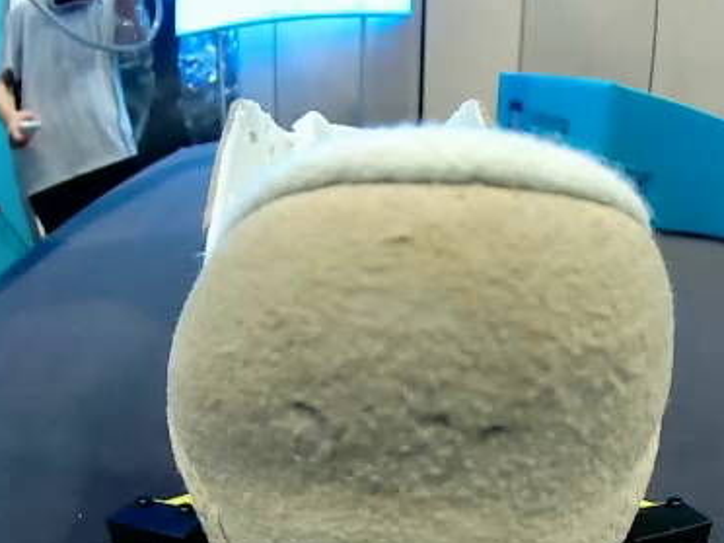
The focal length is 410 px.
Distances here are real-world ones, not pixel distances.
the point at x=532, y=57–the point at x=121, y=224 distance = 85.3 in.
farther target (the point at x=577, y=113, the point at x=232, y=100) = The point at x=232, y=100.
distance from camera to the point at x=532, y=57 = 73.5 in.
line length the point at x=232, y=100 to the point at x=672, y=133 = 81.9 in.
